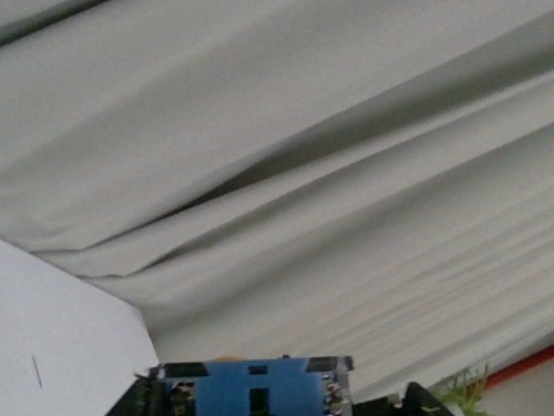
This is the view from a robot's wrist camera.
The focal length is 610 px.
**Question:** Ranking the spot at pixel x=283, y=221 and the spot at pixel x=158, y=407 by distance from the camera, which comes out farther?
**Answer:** the spot at pixel x=283, y=221

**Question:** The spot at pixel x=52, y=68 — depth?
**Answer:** 458 millimeters

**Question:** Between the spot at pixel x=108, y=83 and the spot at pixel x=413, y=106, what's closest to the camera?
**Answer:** the spot at pixel x=108, y=83

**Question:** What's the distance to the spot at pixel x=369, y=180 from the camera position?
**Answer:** 827 millimeters

